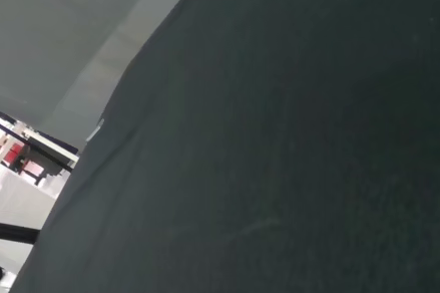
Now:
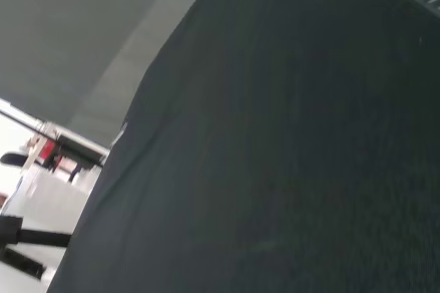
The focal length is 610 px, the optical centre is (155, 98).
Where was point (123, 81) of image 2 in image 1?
[98, 84]
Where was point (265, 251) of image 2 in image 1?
[257, 231]
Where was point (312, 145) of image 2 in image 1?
[310, 127]
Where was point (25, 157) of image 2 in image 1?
out of view
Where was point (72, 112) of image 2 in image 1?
[44, 113]
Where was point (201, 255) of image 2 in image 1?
[185, 240]
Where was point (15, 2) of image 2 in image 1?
out of view
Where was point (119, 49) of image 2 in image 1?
[96, 51]
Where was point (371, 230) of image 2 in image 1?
[378, 203]
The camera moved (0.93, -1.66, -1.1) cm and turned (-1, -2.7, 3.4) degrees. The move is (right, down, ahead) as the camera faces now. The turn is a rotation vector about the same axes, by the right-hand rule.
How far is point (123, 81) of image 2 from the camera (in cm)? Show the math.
Same point in image 1: (98, 84)
Lens distortion: small
With the camera's turn undone = (98, 84) rotated by (1, 2.7, -3.4) degrees = (126, 76)
Disparity in y = 76 - 81 = -5 px, too small to triangulate
Depth ~ 216.7 cm
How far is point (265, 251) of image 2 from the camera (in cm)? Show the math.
Same point in image 1: (257, 231)
Lens distortion: small
With the camera's turn undone = (257, 231) rotated by (1, 2.7, -3.4) degrees = (294, 214)
Disparity in y = 214 - 251 = -37 px
Pixels from centre = 214 - 98 = 116 px
Depth = (focal length * move down - pixels from centre * move ahead) / disparity = (610 * (-1.66) - 116 * (-1.1)) / (-37) = (-1012.6 - (-127.6)) / (-37) = -885 / (-37) = 23.9 cm
